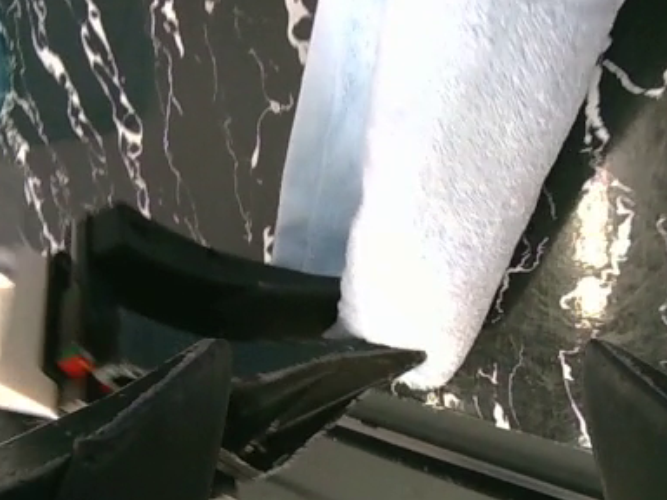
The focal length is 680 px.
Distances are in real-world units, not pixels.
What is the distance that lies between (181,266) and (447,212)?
95mm

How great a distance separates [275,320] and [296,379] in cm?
3.2

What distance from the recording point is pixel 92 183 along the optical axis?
18.35 inches

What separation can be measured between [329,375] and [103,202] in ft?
0.889

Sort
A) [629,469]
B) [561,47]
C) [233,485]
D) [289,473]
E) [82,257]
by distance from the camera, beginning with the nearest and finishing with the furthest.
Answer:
[629,469], [561,47], [82,257], [233,485], [289,473]

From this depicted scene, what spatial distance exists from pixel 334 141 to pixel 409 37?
0.096m

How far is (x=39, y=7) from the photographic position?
0.432m

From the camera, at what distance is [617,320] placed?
251 millimetres

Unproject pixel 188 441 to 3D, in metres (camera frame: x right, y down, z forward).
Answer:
(-0.025, 0.034, 0.123)

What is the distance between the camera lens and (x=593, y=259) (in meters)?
0.249

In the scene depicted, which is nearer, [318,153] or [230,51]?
[318,153]

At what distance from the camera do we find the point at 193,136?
379 millimetres

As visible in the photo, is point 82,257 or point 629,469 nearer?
point 629,469

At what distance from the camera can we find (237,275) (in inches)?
10.19

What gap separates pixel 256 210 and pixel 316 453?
153 millimetres

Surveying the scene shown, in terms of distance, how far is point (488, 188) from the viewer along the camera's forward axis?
8.44 inches

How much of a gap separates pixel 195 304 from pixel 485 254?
107 mm

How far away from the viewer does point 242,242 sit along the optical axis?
38.6cm

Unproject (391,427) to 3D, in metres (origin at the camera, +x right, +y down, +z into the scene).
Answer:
(0.032, 0.097, 0.365)

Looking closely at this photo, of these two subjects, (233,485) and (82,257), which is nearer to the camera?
(82,257)

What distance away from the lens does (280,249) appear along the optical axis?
1.067 ft

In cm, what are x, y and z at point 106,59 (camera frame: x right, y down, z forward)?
(-12.8, -10.8, 40.6)

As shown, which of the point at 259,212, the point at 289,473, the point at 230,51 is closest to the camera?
the point at 230,51
